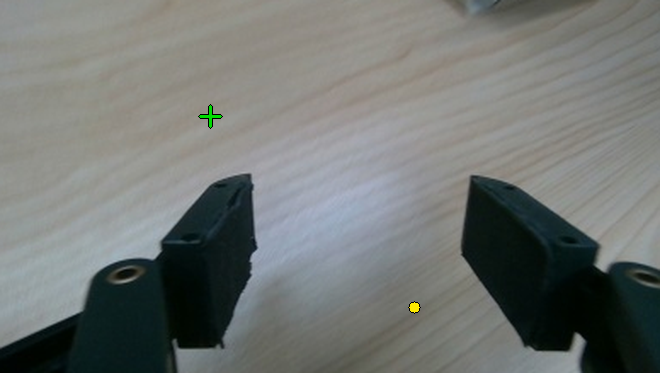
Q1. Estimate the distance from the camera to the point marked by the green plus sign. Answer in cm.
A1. The distance between the camera and the point marked by the green plus sign comes out to 15.7 cm.

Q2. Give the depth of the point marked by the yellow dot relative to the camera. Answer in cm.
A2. The point marked by the yellow dot is at a depth of 12.0 cm.

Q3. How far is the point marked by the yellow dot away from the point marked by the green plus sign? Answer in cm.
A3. Going straight from the point marked by the yellow dot to the point marked by the green plus sign covers 11.1 cm.

